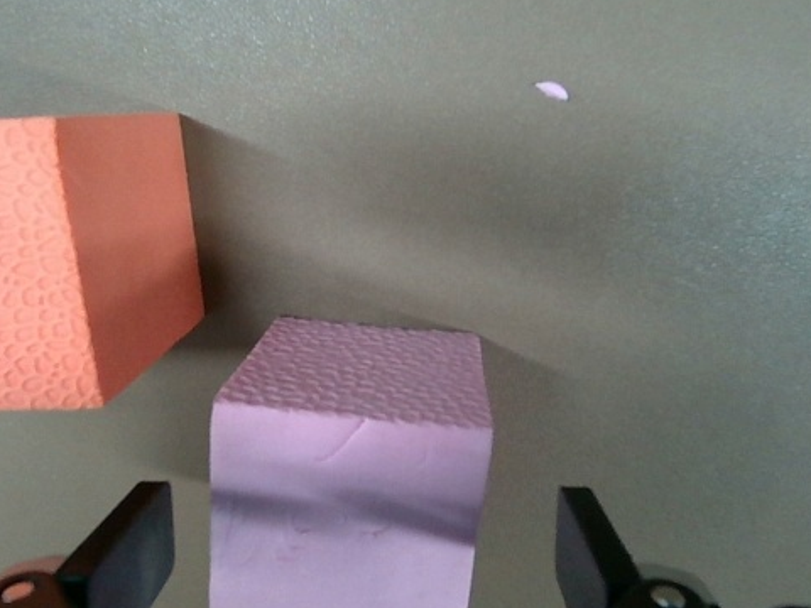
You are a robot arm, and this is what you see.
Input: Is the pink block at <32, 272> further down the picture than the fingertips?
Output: no
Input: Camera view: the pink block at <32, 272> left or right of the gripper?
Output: left
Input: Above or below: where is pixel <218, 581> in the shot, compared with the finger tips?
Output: below
